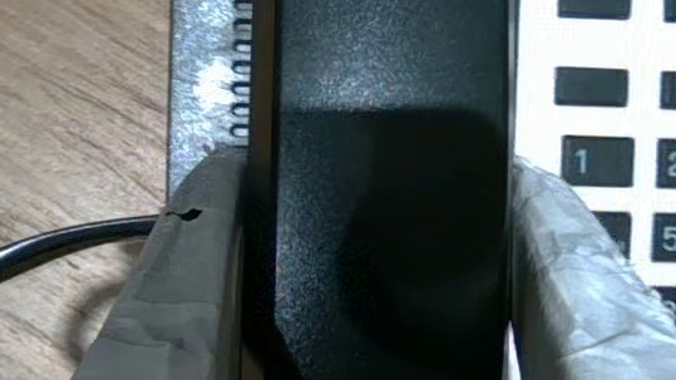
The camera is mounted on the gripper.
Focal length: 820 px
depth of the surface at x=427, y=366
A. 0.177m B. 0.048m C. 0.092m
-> C
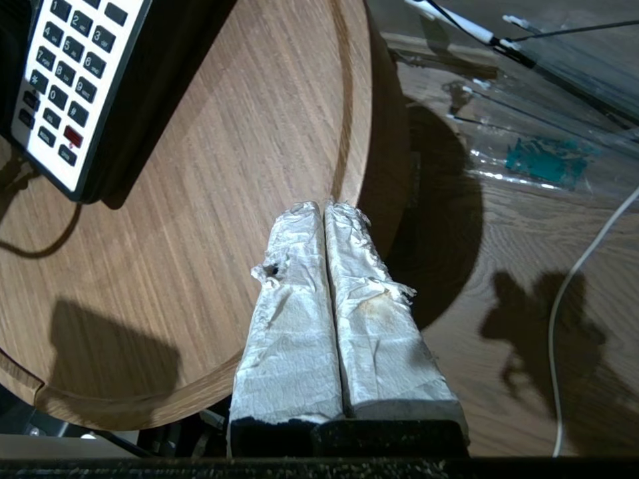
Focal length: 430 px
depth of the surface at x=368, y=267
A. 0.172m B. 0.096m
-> B
